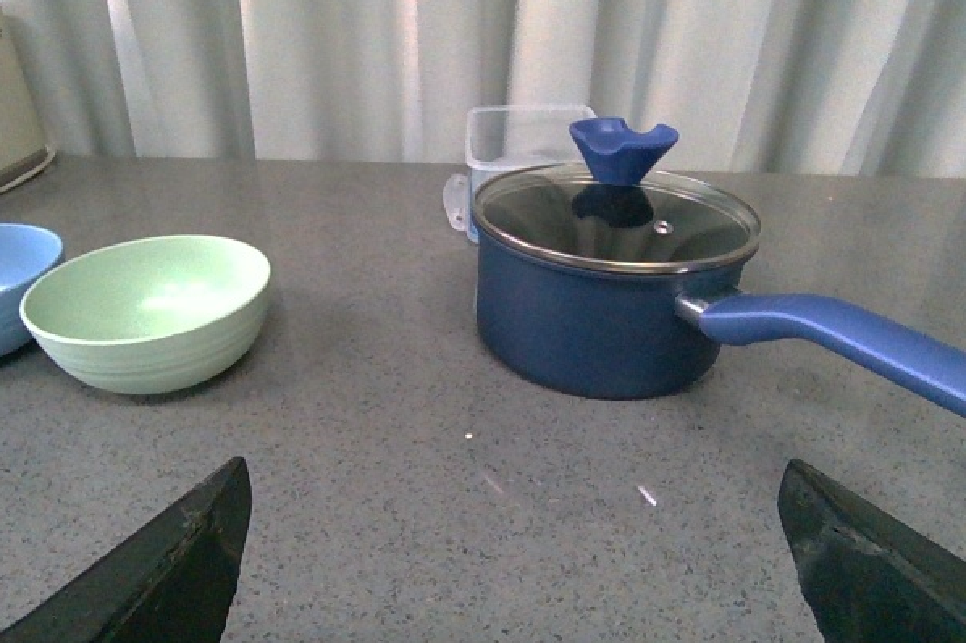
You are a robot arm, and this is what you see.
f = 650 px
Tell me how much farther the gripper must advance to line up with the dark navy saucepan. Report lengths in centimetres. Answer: Approx. 22.3 cm.
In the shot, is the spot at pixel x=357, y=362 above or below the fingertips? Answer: Above.
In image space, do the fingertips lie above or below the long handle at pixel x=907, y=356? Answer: Below.
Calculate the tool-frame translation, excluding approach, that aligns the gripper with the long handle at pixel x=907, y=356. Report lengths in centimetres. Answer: 16.6 cm right / 6.0 cm down.
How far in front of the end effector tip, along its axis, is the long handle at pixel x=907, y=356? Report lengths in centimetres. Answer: Approx. 13.0 cm.
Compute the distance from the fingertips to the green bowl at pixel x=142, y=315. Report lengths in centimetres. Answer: Approx. 39.4 cm.
